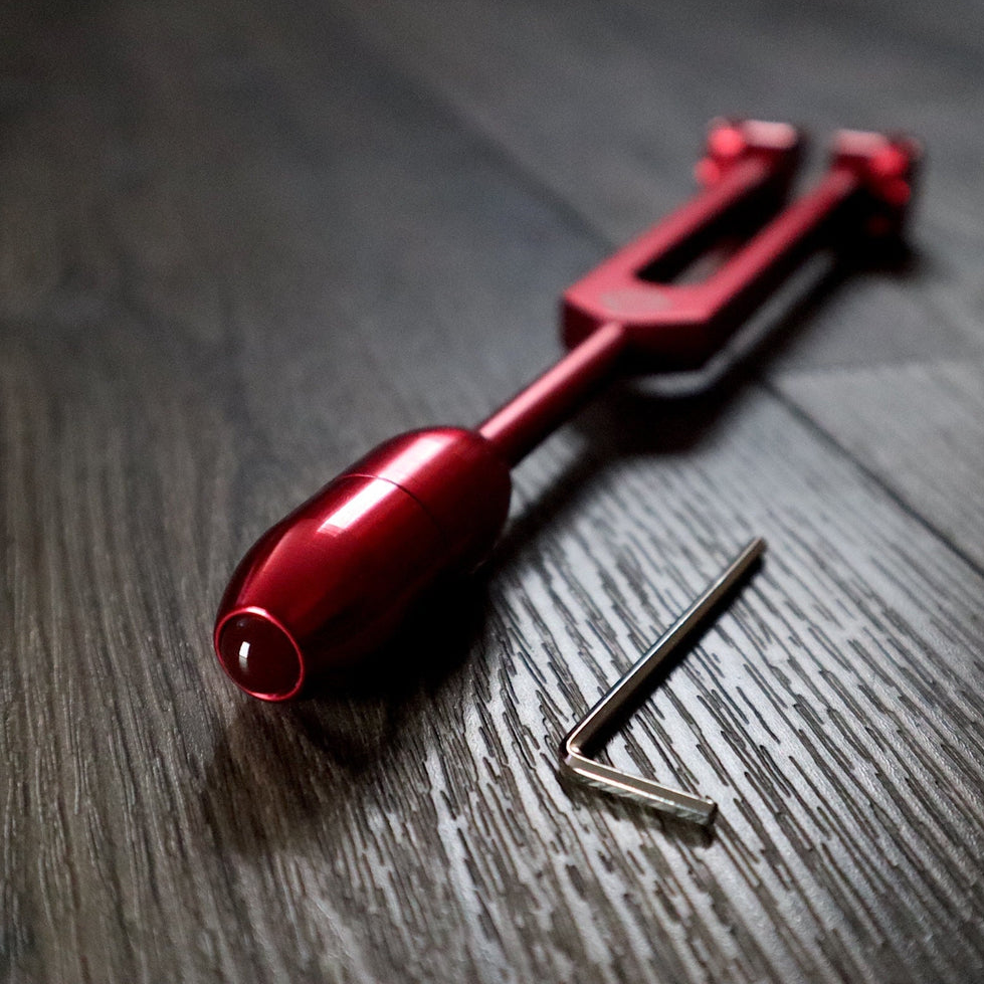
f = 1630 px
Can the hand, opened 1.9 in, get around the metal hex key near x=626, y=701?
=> yes
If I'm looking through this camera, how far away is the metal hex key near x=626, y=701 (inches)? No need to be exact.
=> 8 in
